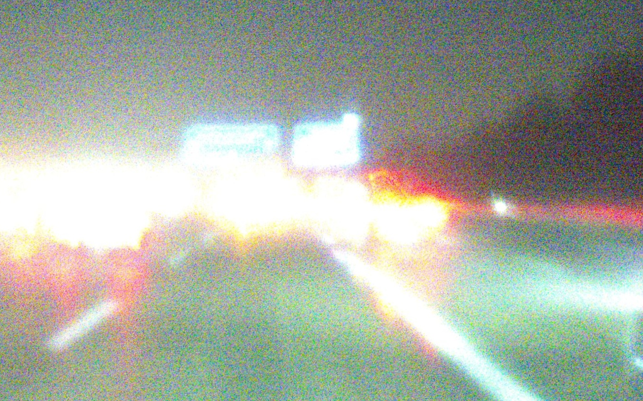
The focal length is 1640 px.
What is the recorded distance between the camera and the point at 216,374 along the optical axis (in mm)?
13169

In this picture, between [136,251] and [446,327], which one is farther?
[136,251]

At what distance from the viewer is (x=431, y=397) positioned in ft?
39.0

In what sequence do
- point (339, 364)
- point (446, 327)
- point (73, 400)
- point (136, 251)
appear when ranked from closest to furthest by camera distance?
point (73, 400) → point (339, 364) → point (446, 327) → point (136, 251)

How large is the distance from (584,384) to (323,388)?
2.11m

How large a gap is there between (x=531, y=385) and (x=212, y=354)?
11.9 feet

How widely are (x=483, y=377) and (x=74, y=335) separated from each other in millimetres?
4870

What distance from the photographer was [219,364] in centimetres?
1418

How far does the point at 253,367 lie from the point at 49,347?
2875mm

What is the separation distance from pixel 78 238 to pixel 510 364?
1943cm

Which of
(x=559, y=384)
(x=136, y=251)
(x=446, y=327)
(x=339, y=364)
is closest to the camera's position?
(x=559, y=384)

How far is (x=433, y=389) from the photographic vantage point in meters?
12.2

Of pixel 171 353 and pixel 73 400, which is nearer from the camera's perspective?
pixel 73 400

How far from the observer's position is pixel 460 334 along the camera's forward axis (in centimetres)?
1685

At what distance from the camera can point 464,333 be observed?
16.6m

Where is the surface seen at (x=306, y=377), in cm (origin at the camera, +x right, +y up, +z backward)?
(-12, -139, -1288)

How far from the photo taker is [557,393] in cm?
1180

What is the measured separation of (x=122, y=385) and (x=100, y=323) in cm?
627

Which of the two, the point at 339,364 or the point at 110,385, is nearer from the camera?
the point at 110,385

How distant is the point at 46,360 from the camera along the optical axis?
14.4 meters

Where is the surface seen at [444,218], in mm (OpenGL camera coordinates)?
(3068, -442, -40972)

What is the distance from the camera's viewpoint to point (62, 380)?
1263cm

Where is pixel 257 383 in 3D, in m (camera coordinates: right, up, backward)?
(-0.50, -1.41, -12.69)
